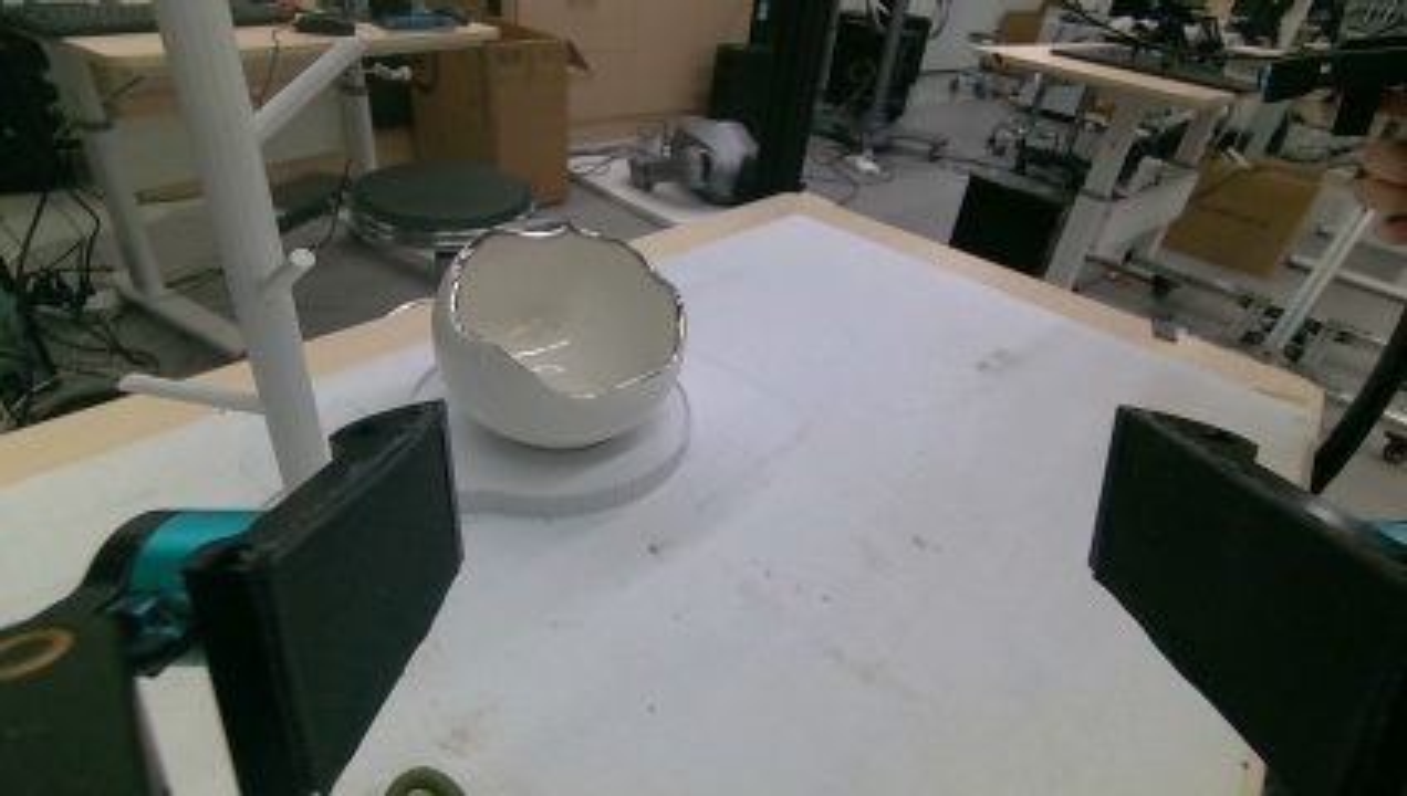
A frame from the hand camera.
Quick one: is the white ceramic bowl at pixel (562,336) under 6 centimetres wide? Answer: No
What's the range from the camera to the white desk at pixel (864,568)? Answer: Approx. 37.4 centimetres
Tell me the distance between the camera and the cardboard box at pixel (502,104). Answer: Approx. 226.0 centimetres
